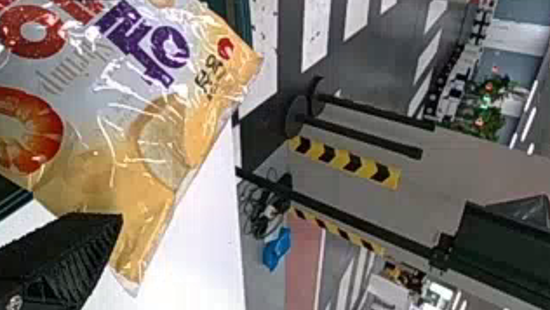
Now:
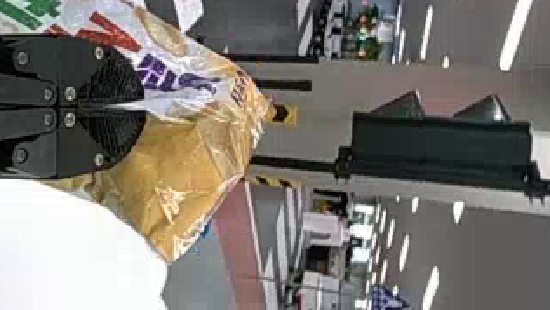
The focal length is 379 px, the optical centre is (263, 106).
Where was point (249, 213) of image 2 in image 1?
[319, 257]
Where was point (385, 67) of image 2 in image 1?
[508, 151]
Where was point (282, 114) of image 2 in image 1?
[383, 174]
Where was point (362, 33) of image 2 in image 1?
[485, 102]
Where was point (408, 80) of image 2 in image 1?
[535, 176]
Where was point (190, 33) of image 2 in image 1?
[307, 72]
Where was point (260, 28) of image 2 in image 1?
[376, 77]
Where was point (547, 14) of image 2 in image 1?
out of view
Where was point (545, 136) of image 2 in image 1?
out of view
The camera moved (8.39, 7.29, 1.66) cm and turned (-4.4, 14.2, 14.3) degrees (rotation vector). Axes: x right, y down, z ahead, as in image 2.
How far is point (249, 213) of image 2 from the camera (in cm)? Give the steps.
Match in image 1: (319, 257)
Lens distortion: small
Without the rotation = (319, 257) rotated by (4.4, -14.2, -14.3) degrees = (256, 216)
Disparity in x = 256 - 249 = 7 px, too small to triangulate
Depth by eye ~ 458.6 cm
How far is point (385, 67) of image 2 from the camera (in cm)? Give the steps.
Match in image 1: (508, 151)
Lens distortion: small
Without the rotation = (508, 151) rotated by (4.4, -14.2, -14.3) degrees = (391, 75)
Disparity in y = 75 - 67 = 8 px, too small to triangulate
Depth by eye ~ 295.5 cm
